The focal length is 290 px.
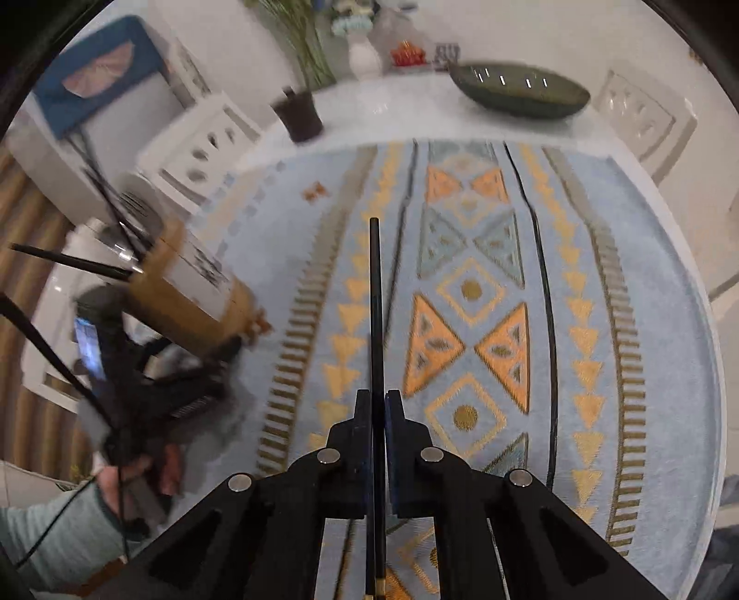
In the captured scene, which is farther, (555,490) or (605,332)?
(605,332)

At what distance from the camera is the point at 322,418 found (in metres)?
0.193

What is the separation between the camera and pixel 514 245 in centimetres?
21.4

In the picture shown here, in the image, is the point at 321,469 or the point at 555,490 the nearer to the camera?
the point at 321,469

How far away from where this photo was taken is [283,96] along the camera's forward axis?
1.161ft

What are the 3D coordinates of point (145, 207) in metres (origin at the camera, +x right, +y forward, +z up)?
(-0.161, 0.142, 0.085)

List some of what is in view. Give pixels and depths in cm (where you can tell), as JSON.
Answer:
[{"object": "patterned blue cloth", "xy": [577, 369], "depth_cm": 16.0}, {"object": "dark green oval dish", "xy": [517, 94]}, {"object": "dark cup", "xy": [298, 115], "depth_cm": 37.3}, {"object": "white vase", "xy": [364, 57]}]

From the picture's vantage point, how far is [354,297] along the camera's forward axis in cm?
23.1

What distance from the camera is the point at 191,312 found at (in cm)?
18.5

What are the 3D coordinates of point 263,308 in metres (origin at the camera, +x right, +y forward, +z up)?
(-0.100, 0.252, 0.016)

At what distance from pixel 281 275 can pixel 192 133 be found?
53.0cm

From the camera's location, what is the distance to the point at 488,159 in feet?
0.944

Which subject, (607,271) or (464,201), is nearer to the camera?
(607,271)

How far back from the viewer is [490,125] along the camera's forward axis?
0.332m

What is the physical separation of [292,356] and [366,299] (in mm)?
75

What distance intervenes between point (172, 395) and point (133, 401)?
0.033 meters

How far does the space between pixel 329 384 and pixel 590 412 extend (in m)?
0.190

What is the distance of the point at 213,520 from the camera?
0.052m
